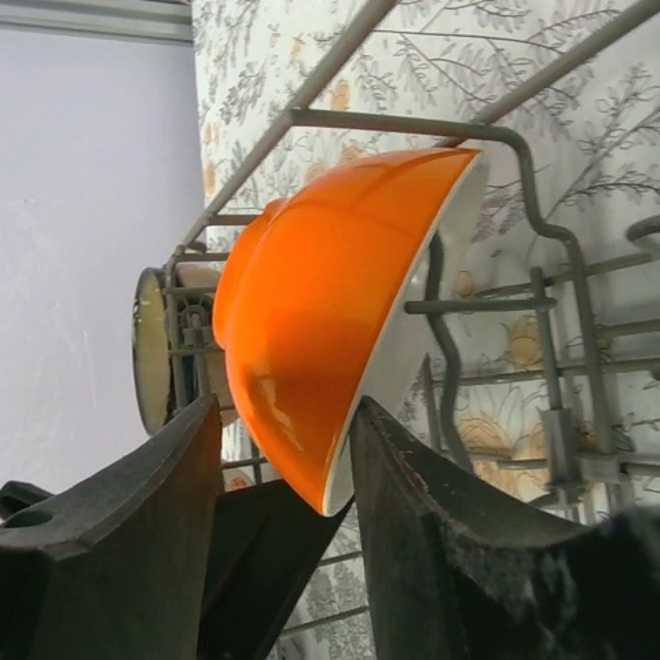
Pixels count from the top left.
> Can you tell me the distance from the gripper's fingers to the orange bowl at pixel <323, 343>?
21 millimetres
